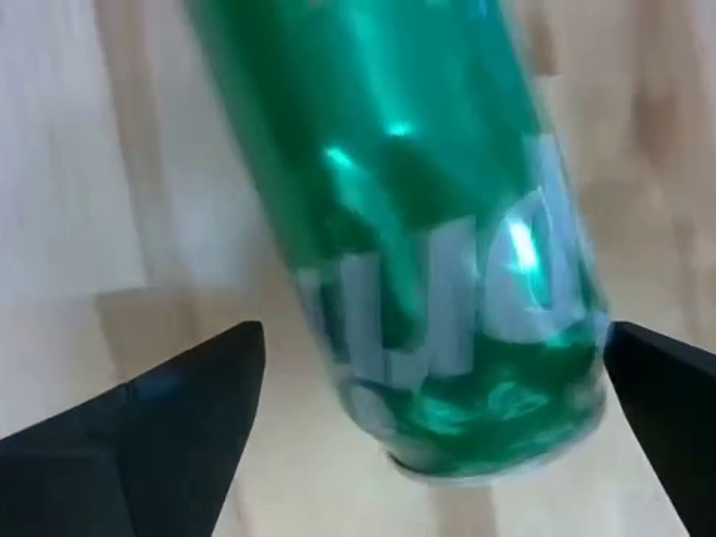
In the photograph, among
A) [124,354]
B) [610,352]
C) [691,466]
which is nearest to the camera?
[691,466]

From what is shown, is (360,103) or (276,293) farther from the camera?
(276,293)

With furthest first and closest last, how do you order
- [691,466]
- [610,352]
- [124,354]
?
[124,354], [610,352], [691,466]

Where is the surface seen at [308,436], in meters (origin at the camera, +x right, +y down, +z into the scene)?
(-0.014, 0.049, 0.144)

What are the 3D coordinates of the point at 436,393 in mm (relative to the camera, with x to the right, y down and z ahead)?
(14, 22, 85)

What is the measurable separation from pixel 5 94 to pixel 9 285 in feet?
0.160

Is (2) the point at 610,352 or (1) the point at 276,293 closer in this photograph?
(2) the point at 610,352

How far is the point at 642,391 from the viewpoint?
0.294 ft

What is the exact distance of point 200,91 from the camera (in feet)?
0.450

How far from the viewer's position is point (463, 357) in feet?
0.274

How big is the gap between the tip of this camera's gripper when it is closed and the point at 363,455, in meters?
0.057

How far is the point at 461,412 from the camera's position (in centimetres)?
8.6

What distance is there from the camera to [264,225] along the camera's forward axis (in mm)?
140

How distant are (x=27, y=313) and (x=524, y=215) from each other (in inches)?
5.02

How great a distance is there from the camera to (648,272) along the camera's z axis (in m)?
0.156

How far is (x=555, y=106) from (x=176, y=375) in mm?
135

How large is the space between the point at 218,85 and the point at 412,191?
0.083m

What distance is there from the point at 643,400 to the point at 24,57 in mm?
167

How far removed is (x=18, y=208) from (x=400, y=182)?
10.8 cm

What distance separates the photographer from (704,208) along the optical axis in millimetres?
158

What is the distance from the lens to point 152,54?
0.444 ft

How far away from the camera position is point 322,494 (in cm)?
14.5

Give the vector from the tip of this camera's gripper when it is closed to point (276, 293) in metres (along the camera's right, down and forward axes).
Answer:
(-0.044, -0.011, 0.034)

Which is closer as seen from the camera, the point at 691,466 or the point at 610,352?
the point at 691,466

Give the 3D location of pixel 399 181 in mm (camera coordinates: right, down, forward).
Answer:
(7, -14, 80)

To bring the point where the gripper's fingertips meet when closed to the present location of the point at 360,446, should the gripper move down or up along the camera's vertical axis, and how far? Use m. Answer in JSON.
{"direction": "down", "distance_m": 0.035}

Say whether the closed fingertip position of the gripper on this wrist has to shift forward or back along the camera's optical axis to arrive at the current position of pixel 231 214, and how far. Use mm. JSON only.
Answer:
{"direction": "forward", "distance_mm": 32}
